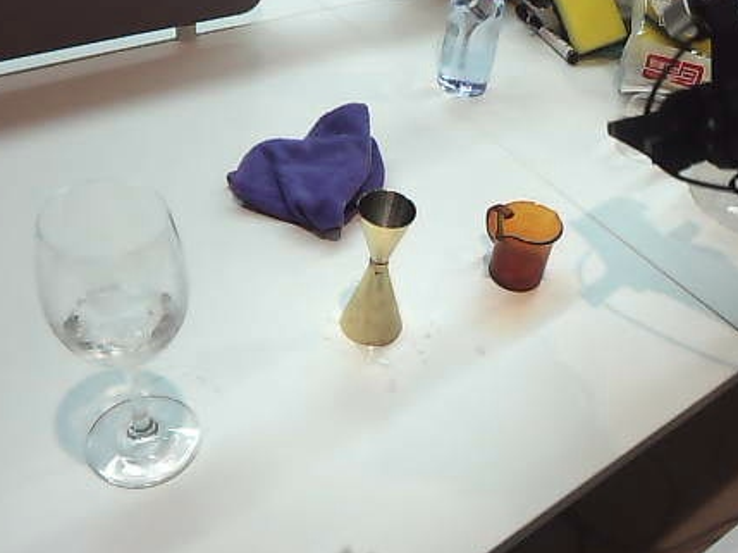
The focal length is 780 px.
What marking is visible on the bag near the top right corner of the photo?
A red logo
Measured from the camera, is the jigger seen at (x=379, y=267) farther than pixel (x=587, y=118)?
Nope.
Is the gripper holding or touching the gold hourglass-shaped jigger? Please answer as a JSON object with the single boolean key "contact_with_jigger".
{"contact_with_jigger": false}
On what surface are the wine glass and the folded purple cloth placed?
A white tabletop
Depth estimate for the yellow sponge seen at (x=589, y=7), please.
Approximately 39.6 inches.
